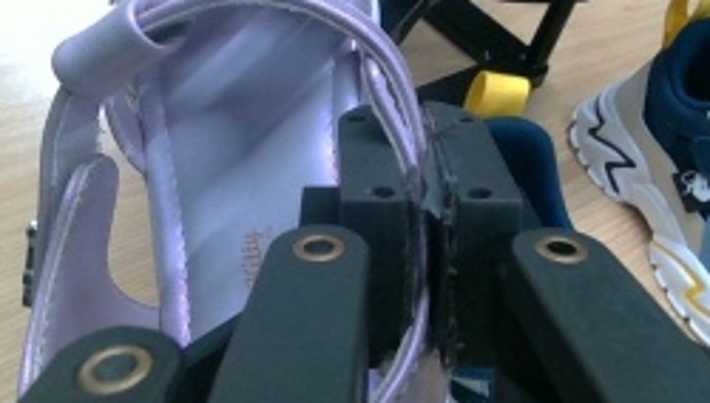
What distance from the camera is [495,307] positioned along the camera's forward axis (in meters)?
0.090

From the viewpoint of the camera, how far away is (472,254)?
8.9cm

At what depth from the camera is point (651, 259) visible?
1.137 feet

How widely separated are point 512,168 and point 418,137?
134mm

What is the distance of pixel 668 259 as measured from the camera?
33.4 cm

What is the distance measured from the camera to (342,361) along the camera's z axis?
6.1cm

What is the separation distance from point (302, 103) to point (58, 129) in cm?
5.1

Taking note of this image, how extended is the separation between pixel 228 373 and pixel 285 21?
3.51 inches

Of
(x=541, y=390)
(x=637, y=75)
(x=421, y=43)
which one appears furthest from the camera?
(x=421, y=43)

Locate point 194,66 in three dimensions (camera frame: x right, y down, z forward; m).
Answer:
(-0.036, -0.030, 0.136)

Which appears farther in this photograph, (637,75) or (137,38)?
(637,75)

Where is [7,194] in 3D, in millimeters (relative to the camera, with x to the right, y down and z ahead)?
(-167, -4, 299)

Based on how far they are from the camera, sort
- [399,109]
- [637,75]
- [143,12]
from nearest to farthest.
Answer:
[143,12], [399,109], [637,75]

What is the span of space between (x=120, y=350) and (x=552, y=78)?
1.426 feet

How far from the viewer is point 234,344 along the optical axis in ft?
0.210

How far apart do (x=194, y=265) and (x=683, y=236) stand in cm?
28.9

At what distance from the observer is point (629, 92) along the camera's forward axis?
0.364 m

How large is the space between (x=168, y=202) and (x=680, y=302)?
291mm

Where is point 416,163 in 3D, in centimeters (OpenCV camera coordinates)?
(1.1, -0.7, 10.9)

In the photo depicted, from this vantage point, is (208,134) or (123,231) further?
(123,231)

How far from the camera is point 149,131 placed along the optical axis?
14.2 cm

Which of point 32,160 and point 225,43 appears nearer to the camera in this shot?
point 225,43

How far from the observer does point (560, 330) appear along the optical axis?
6.5cm
